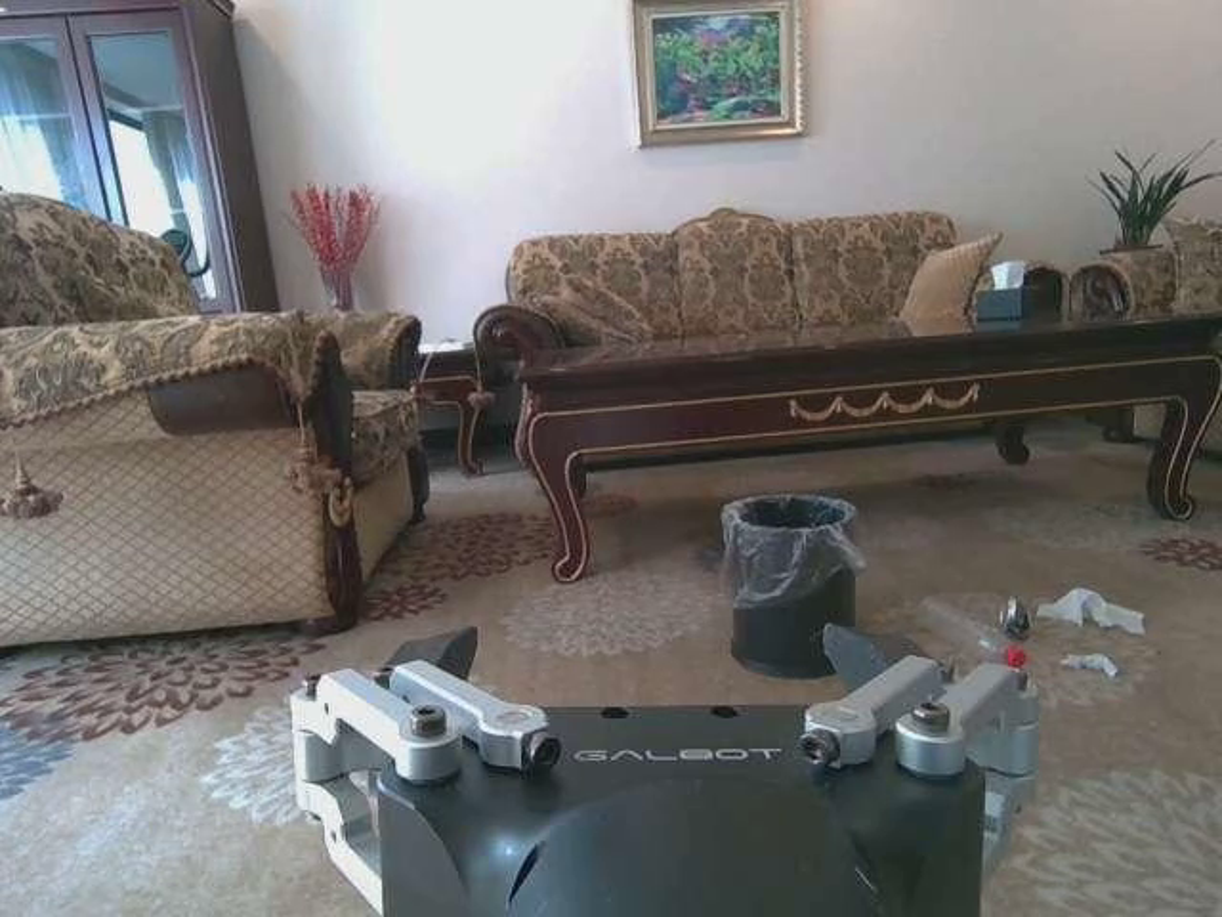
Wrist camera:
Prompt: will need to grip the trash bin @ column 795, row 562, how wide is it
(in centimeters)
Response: 20.3

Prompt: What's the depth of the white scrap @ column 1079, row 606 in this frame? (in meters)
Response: 1.358

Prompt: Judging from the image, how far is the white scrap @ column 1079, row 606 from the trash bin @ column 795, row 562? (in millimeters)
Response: 589

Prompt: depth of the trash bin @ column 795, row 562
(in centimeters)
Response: 120.2

